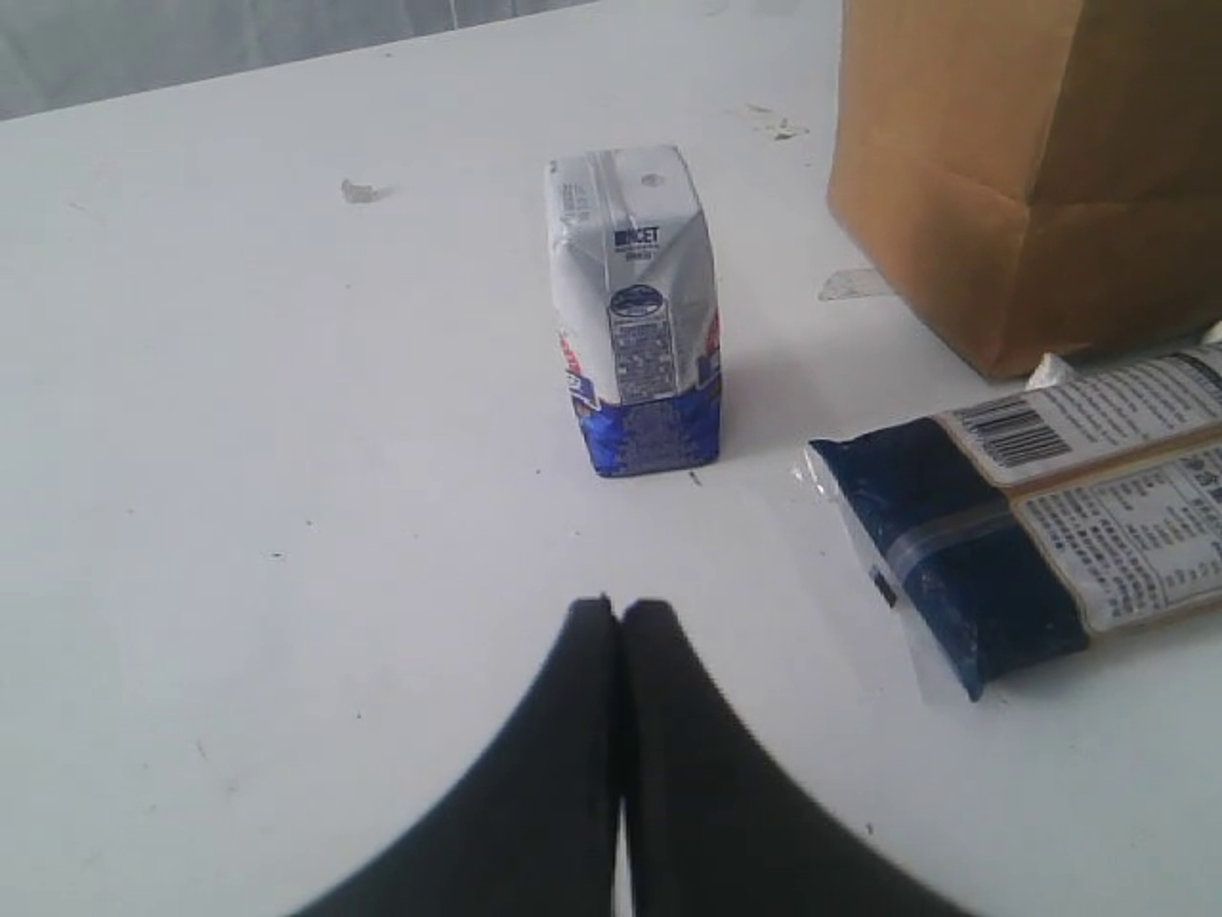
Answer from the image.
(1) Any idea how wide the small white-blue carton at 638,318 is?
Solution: 5.0 cm
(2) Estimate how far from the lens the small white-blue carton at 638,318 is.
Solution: 28.3 cm
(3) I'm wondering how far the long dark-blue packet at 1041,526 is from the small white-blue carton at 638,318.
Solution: 12.9 cm
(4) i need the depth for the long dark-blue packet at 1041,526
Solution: 26.5 cm
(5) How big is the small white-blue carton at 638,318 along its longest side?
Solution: 10.8 cm
